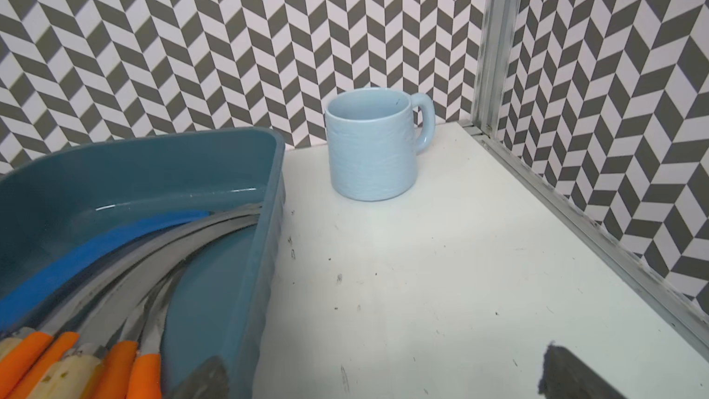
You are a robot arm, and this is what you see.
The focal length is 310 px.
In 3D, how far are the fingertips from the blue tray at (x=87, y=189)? About 364 mm.
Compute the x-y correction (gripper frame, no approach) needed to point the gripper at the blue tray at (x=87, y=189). 282 mm to the left, 60 mm down.
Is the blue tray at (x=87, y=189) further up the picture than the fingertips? Yes.
